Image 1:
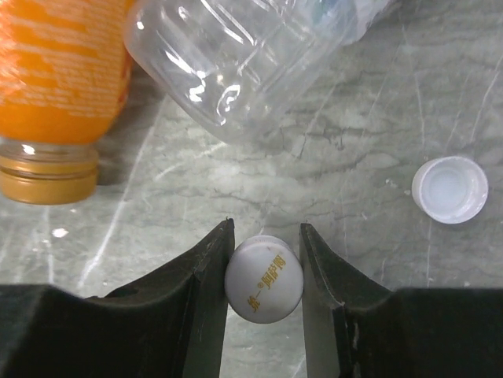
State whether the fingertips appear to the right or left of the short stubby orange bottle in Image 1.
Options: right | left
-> right
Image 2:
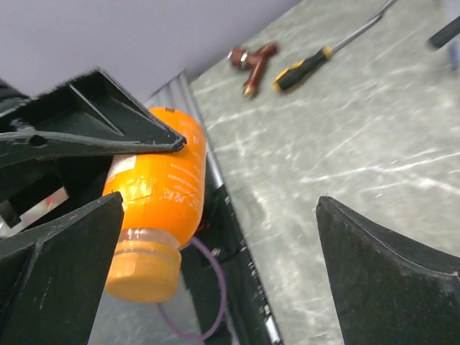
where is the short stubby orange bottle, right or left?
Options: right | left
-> left
